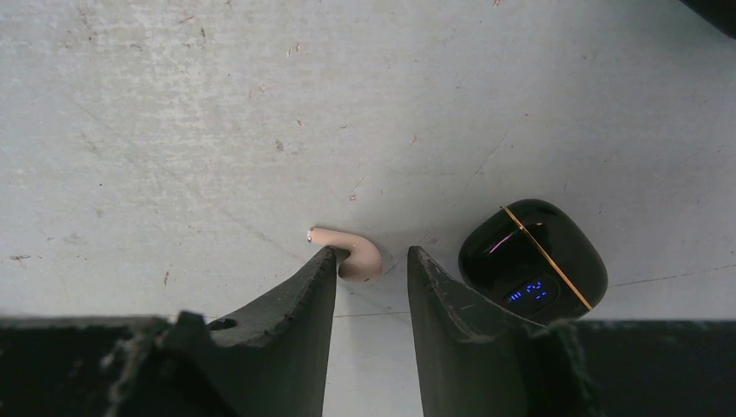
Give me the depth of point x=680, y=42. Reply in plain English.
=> Approximately 12.5 cm.
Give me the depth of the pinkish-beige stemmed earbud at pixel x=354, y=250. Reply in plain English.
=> Approximately 14.9 cm.
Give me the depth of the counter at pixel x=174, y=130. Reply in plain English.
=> Approximately 13.3 cm.
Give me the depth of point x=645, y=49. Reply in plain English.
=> Approximately 12.6 cm.
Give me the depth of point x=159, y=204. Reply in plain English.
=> Approximately 14.3 cm.
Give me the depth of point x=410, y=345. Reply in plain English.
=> Approximately 16.9 cm.
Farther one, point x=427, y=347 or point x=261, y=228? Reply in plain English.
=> Farther: point x=261, y=228
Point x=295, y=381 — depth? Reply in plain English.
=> It's about 7.8 cm away.
